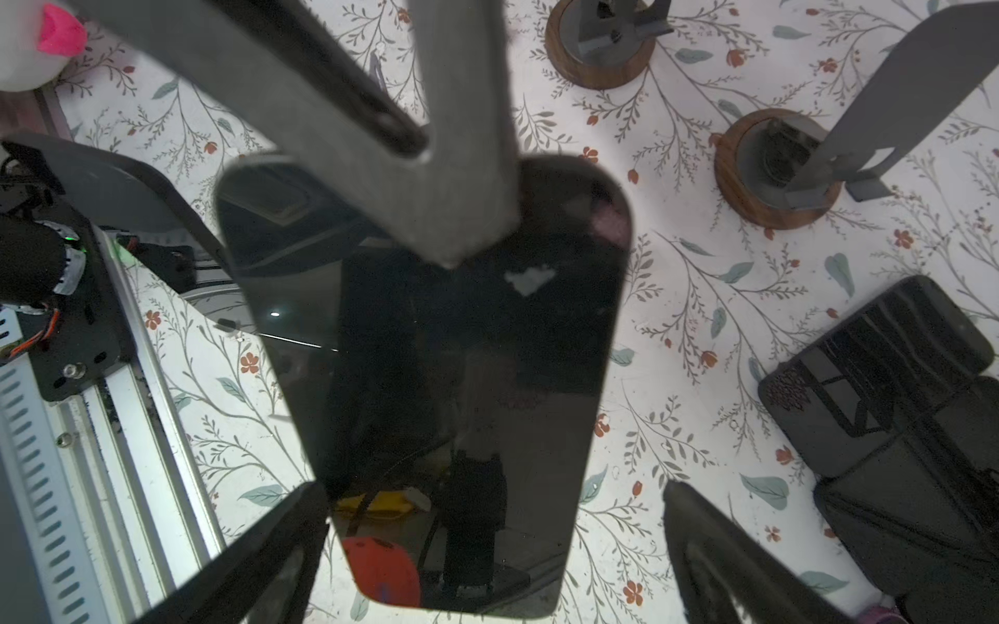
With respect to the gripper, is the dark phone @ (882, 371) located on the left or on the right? Right.
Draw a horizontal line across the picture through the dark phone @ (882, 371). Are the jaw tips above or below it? Below.
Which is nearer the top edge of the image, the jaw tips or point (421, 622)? The jaw tips.
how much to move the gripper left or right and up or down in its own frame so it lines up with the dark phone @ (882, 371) 10.7 inches to the right, 2.5 inches down.
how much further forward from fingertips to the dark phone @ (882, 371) 5.2 inches.
